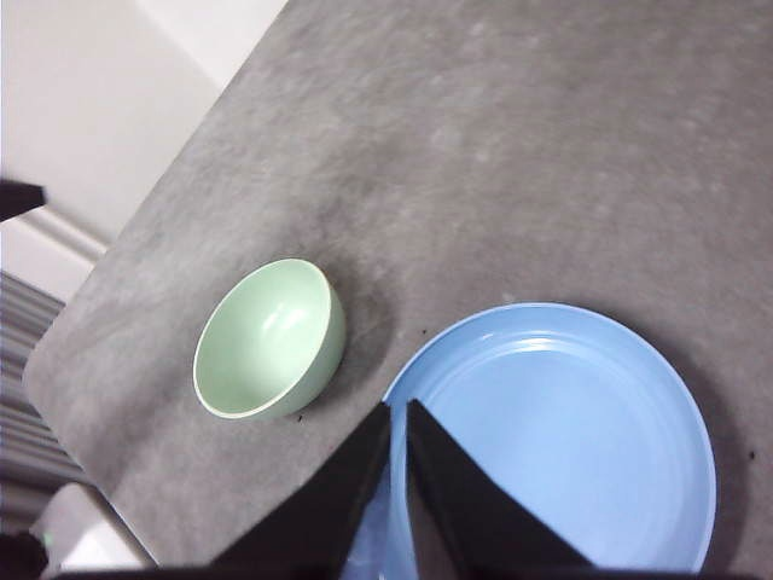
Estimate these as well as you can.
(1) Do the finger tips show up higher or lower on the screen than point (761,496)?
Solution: higher
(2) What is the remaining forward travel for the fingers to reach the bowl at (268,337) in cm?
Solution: 33.4 centimeters
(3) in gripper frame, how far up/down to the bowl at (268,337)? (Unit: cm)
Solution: 14.5 centimeters down
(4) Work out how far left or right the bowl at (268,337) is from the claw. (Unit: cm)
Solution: 11.4 centimeters left
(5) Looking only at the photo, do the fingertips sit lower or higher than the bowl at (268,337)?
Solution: lower
